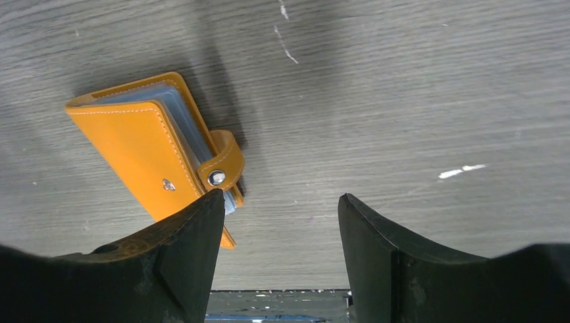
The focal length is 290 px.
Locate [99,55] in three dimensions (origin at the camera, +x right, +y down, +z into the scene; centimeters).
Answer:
(-10.0, -5.7, 15.5)

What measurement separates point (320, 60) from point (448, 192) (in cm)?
12.9

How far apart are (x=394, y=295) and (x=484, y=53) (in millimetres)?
129

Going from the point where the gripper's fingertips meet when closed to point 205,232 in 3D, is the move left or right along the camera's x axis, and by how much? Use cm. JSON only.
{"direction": "left", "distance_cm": 2.8}

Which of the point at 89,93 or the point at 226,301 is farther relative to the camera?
the point at 226,301

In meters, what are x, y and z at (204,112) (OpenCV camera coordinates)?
(-0.049, -0.030, 0.173)

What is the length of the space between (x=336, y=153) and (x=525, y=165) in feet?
0.389

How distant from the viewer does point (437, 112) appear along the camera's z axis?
0.161 metres

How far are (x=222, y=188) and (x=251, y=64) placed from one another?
0.069 m

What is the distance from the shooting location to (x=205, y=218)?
111 mm

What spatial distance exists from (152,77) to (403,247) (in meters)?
0.147

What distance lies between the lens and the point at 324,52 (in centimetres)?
14.5

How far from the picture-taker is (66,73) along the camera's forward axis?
0.163m

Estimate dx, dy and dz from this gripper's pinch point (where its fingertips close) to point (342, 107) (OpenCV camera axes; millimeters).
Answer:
(34, -48, 14)

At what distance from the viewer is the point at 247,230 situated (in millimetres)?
244

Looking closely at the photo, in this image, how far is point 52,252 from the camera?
0.295 metres

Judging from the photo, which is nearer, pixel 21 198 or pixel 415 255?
pixel 415 255

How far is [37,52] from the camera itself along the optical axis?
0.156 m

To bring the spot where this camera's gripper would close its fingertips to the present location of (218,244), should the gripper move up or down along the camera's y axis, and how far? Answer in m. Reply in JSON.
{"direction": "down", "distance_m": 0.021}

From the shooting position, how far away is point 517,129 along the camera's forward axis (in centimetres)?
16.4

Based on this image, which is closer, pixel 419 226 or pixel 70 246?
pixel 419 226

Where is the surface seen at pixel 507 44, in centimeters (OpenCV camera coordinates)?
(10.4, -5.6, 13.6)

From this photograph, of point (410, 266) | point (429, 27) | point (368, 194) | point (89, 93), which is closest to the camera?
point (410, 266)

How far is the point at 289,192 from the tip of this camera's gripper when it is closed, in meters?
0.062

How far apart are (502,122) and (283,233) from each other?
0.556ft

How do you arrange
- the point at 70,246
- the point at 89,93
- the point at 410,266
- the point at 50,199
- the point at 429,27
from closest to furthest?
the point at 410,266 → the point at 429,27 → the point at 89,93 → the point at 50,199 → the point at 70,246

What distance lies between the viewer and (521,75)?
14.4cm
